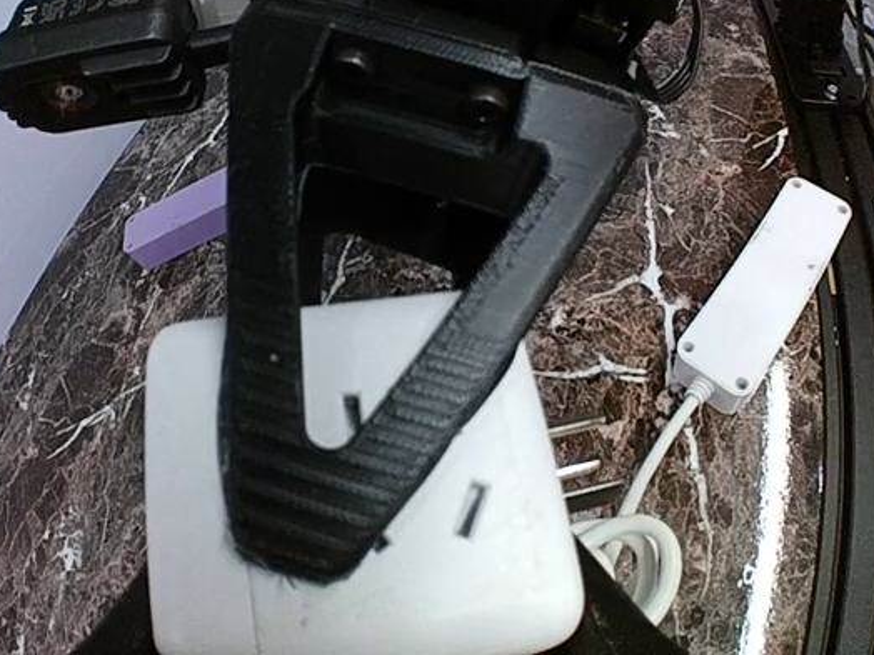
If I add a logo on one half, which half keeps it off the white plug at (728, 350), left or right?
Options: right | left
left
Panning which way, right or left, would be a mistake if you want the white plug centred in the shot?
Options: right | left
left
